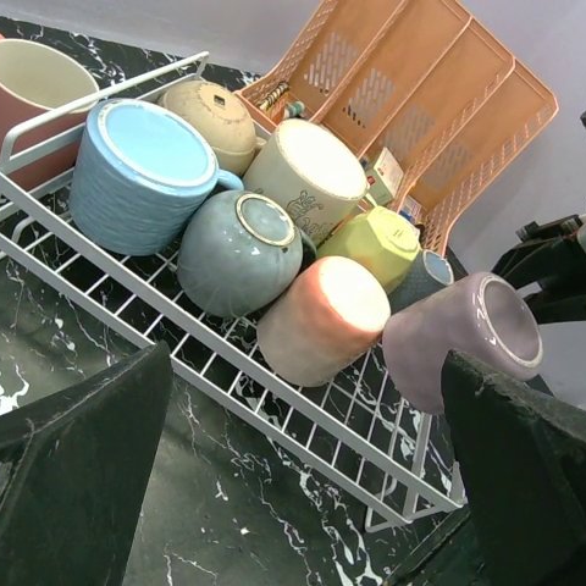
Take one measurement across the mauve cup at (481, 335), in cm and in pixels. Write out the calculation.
Real size ≈ 11.5 cm
Endpoints: (392, 380), (530, 311)
Apparent size = sqrt((530 - 392)^2 + (380 - 311)^2) = 154 px
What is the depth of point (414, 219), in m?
0.775
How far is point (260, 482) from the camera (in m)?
0.397
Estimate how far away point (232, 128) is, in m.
0.425
